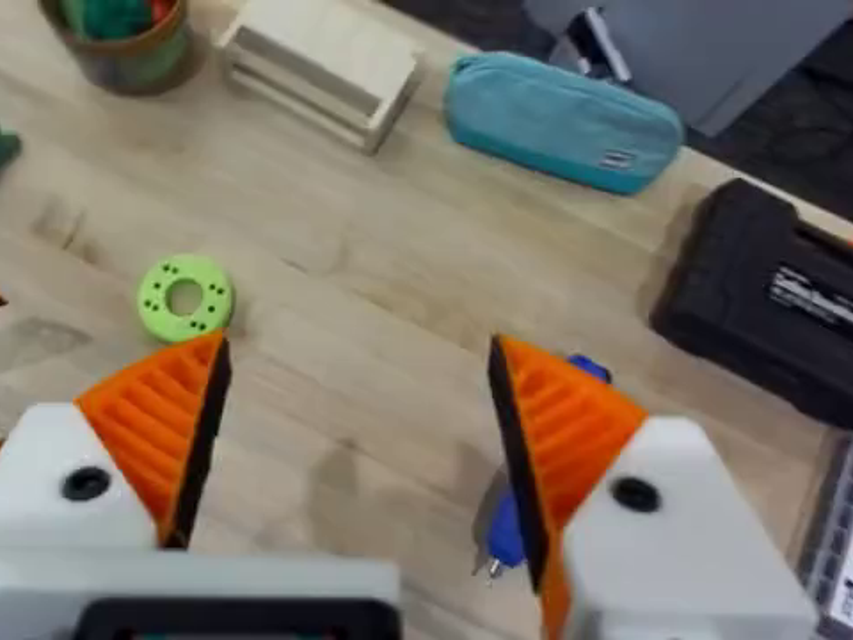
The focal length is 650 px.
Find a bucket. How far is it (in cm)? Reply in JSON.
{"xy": [132, 64], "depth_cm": 62.3}
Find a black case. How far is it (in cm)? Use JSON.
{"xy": [781, 304], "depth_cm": 60.2}
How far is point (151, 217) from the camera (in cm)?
65.9
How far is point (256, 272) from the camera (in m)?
0.651
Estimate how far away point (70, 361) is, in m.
0.621
